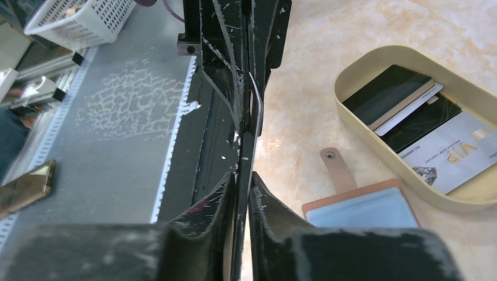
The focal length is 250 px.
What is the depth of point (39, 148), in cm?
56.8
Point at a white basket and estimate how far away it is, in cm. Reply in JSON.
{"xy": [85, 29], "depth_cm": 60.7}
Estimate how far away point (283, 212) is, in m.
0.089
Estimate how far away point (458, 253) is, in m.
0.218
